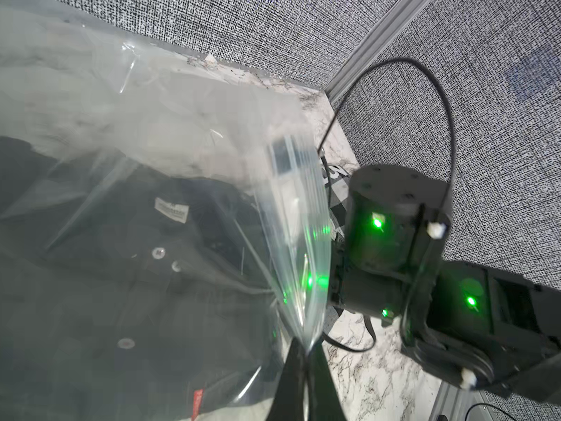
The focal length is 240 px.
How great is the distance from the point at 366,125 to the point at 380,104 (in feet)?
0.188

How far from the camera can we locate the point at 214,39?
0.431m

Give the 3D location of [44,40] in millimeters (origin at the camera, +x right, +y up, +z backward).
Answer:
(-262, 178, -292)

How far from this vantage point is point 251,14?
423mm

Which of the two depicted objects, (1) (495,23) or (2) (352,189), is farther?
(1) (495,23)

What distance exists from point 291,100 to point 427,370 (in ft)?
1.607

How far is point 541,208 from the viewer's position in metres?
0.405

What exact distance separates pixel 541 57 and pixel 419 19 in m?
0.242

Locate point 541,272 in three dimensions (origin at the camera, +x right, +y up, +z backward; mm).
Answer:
(523, -115, -420)

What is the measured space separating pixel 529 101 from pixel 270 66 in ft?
1.664

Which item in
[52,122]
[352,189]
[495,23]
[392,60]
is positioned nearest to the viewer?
[352,189]

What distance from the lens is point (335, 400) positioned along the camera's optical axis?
62 mm

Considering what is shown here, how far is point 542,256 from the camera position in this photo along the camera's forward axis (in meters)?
0.415

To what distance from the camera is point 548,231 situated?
404mm

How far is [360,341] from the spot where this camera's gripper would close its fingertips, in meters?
0.343

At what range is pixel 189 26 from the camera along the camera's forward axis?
398mm

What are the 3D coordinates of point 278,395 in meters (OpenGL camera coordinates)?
(0.000, -0.048, -0.065)

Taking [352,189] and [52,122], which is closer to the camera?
[352,189]

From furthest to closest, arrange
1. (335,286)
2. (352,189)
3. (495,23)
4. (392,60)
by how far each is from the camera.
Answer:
(392,60) > (495,23) > (335,286) > (352,189)

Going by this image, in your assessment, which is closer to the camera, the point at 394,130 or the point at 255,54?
the point at 255,54

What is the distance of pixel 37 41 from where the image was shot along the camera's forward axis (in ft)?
0.941

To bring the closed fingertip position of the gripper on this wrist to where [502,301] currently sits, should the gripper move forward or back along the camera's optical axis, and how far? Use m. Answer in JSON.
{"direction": "forward", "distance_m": 0.039}

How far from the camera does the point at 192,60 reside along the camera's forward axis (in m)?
0.414

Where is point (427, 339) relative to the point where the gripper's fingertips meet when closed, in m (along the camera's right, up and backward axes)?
(0.080, -0.021, -0.039)

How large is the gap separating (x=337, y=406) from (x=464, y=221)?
600 mm

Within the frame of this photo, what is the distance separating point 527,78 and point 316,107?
40.1cm

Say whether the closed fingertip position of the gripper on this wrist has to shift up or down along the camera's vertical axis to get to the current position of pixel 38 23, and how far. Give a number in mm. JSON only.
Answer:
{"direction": "up", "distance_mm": 249}
